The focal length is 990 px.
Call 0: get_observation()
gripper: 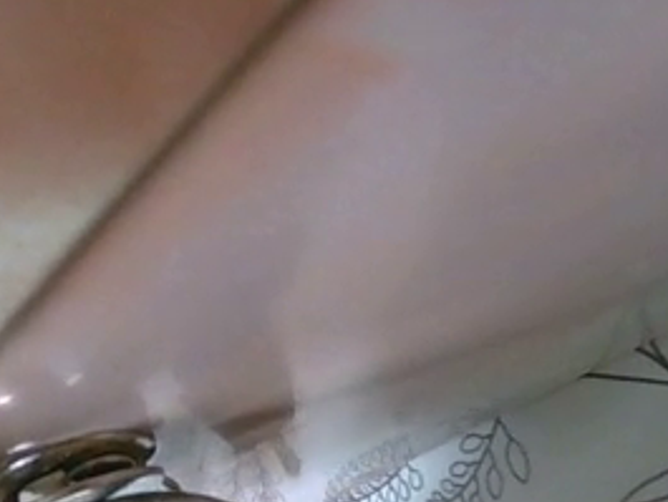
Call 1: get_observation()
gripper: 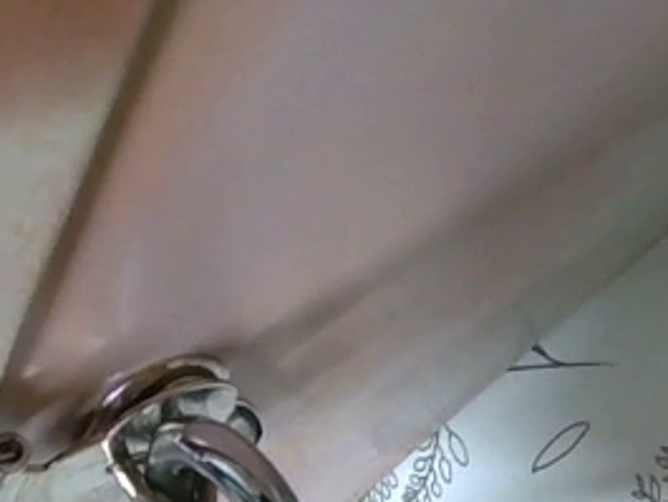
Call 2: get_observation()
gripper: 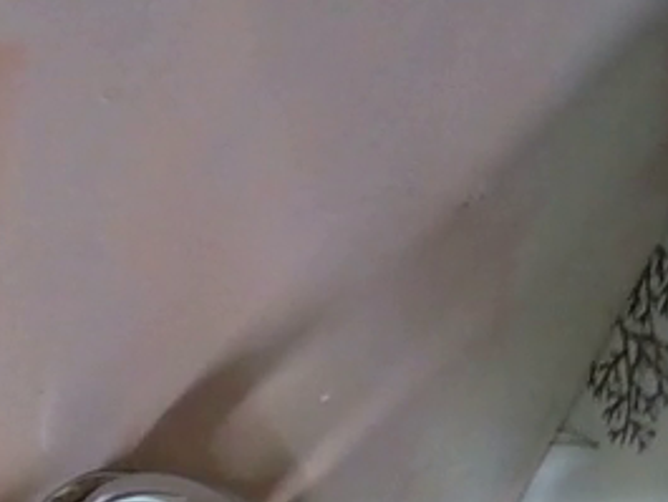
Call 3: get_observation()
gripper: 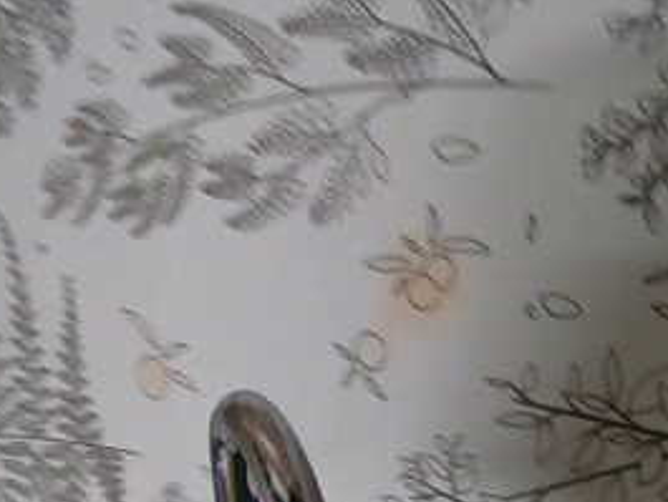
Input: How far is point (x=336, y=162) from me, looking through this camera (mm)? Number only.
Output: 138
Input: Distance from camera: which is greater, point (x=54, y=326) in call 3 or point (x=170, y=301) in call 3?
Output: point (x=54, y=326) in call 3
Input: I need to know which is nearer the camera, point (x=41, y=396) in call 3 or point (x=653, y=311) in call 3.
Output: point (x=653, y=311) in call 3
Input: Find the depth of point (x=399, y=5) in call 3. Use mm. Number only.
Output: 129
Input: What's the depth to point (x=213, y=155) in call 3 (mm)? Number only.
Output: 156
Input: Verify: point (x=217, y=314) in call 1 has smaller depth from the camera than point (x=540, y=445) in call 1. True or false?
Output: true
